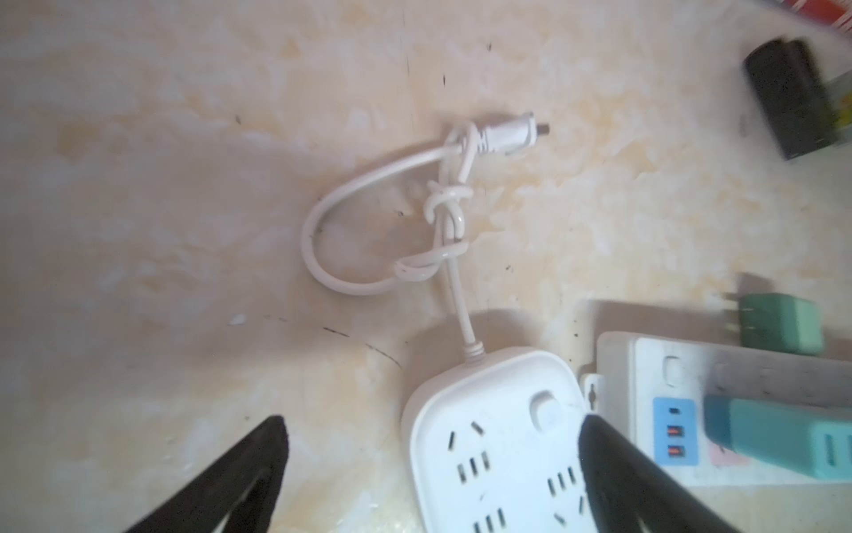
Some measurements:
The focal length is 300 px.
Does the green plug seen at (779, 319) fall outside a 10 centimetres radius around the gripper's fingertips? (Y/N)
Y
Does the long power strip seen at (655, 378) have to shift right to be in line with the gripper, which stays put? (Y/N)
N
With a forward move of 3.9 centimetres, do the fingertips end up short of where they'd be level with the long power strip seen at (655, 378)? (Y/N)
Y
